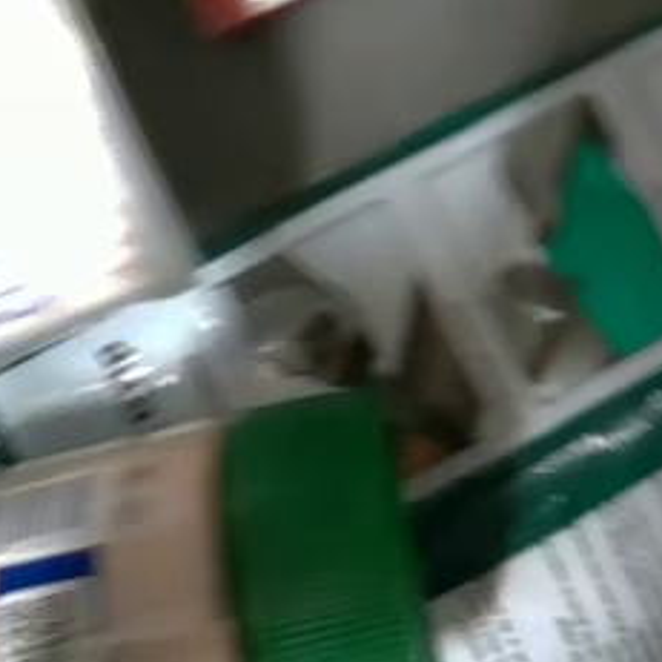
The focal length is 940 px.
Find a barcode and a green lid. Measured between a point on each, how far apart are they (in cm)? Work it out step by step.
Barcode: at (35, 523), depth ≈ 13.3 cm
Green lid: at (328, 580), depth ≈ 12.5 cm
Gap across the image ≈ 4.3 cm
Depth gap = 13.3 − 12.5 = 0.8 cm
Total distance = √(gap across the image² + depth gap²) = √(4.3² + 0.8²) = 4.4 cm
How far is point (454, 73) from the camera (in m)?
0.189
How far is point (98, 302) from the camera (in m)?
0.138
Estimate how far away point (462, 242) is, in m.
0.186
